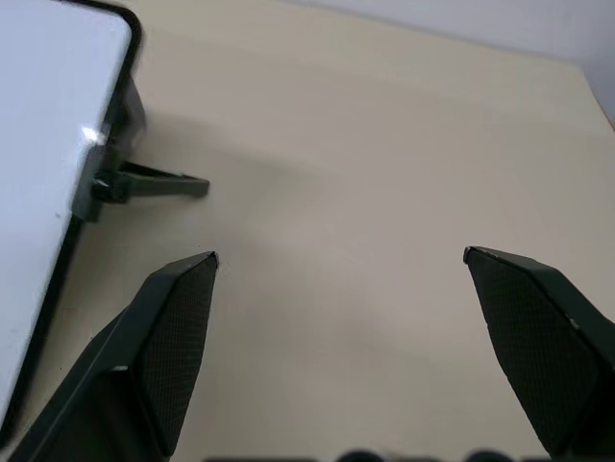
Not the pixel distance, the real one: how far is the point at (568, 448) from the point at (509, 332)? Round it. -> 2 centimetres
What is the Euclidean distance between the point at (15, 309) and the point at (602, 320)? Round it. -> 19 centimetres
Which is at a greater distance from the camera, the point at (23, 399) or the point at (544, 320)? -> The point at (23, 399)
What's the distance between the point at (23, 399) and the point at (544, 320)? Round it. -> 20 centimetres
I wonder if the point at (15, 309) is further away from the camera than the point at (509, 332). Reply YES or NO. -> YES
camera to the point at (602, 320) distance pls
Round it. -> 6 centimetres
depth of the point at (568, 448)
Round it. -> 7 centimetres
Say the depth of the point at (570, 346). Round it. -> 6 centimetres
